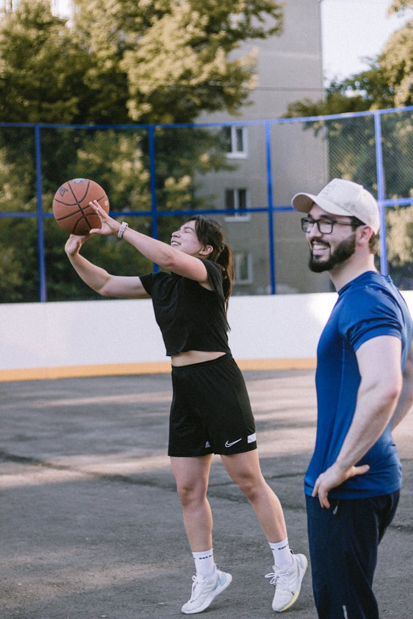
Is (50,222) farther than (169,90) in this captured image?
No

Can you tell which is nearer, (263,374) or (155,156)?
(263,374)

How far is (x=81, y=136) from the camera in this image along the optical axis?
1797 cm

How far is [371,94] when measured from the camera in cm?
2972

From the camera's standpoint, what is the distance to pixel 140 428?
951 centimetres

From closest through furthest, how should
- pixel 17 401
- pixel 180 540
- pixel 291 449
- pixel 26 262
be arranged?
1. pixel 180 540
2. pixel 291 449
3. pixel 17 401
4. pixel 26 262

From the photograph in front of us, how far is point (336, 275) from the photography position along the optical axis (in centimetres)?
275

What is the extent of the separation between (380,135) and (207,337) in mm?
13687

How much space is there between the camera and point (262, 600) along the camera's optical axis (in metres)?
4.33

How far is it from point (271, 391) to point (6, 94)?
16403 mm

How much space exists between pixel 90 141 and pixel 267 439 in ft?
35.9

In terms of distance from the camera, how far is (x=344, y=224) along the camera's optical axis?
2.71 meters

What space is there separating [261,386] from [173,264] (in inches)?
353

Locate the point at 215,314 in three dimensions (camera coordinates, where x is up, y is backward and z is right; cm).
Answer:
(-2, -423, 4)

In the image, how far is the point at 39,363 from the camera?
15.1 meters

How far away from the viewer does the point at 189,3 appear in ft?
87.1

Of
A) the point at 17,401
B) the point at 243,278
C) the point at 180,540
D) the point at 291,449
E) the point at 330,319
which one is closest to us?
the point at 330,319

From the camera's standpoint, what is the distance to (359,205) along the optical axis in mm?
2703

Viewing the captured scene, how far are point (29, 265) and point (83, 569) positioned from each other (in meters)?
12.8

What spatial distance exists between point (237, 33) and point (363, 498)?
26.9 meters

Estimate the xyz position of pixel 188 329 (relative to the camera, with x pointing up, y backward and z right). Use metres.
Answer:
(-0.09, -4.14, -0.08)

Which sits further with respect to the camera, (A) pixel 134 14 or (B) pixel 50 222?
(A) pixel 134 14

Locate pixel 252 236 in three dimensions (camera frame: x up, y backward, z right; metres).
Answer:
(1.71, -21.45, 1.08)
